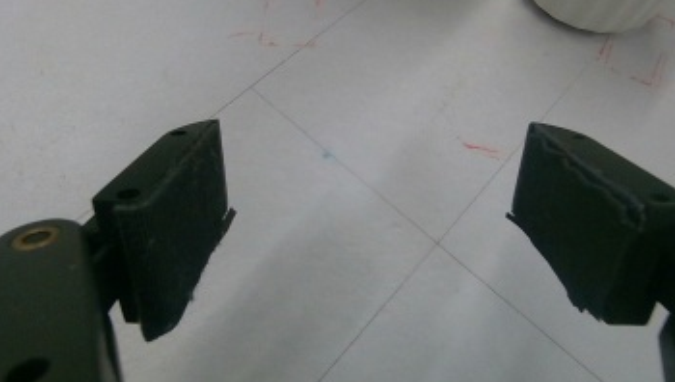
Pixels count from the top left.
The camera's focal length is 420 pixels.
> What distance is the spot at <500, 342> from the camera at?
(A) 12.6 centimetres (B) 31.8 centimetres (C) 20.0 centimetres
(A)
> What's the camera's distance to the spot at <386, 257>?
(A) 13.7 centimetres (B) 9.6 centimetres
(A)
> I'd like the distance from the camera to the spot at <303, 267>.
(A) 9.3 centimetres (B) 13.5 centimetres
(B)
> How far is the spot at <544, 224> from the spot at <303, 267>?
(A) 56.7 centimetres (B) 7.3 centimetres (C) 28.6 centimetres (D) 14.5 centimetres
(B)
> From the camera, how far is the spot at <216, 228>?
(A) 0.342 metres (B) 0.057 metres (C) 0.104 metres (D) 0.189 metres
(C)
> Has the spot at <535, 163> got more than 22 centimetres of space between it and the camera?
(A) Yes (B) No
(B)
